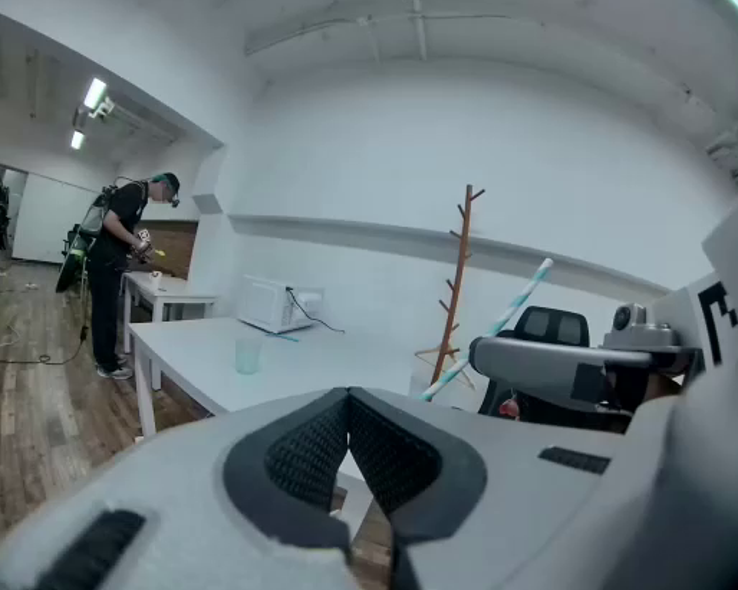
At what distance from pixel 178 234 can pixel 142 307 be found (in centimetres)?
135.0

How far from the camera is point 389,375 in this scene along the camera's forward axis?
0.837m

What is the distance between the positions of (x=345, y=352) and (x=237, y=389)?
22.53 inches

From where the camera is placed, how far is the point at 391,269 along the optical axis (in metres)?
1.425

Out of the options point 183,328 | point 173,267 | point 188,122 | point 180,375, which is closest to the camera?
point 180,375

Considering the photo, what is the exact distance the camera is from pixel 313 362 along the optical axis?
2.591 ft

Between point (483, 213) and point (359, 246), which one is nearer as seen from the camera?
point (483, 213)

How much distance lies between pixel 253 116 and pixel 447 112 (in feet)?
6.201

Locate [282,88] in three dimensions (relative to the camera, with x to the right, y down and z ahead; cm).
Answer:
(-84.5, -215.1, 157.7)

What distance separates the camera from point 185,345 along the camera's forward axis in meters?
0.591

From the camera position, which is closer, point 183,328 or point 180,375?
point 180,375

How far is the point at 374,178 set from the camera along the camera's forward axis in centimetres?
133.4

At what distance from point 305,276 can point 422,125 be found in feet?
4.603

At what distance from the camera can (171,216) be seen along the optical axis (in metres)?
2.038

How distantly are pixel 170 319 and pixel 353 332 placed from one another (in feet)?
6.503

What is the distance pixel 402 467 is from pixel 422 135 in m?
1.700

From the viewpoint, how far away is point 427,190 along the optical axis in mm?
1254

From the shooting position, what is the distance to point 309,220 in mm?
1517

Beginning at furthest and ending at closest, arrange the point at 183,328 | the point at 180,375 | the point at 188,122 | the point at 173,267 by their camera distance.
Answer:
1. the point at 173,267
2. the point at 188,122
3. the point at 183,328
4. the point at 180,375

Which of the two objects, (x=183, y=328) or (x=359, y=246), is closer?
(x=183, y=328)

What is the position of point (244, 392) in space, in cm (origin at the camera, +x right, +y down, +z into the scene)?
(-31.0, 25.5, 47.5)

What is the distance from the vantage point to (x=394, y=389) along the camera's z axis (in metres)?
0.712

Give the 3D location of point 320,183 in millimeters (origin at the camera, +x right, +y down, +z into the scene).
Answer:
(-338, -815, 1426)
